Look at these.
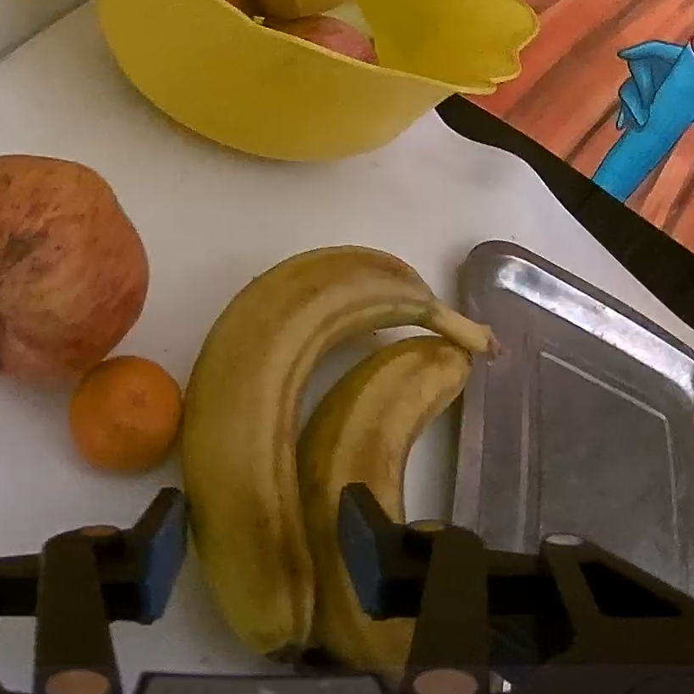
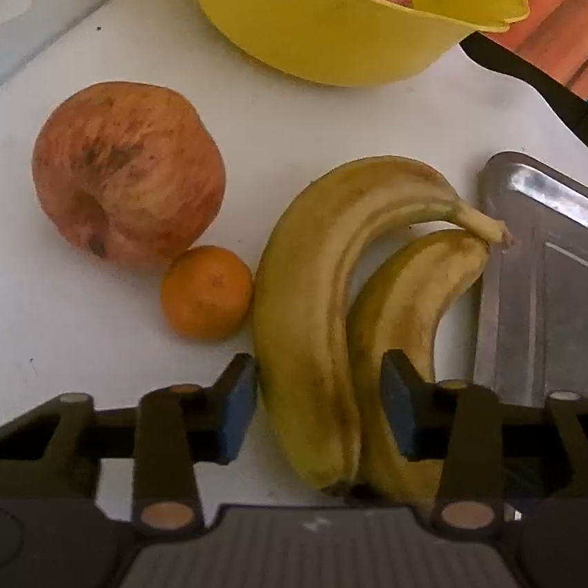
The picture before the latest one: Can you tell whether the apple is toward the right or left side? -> Left
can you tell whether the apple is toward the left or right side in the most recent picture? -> Left
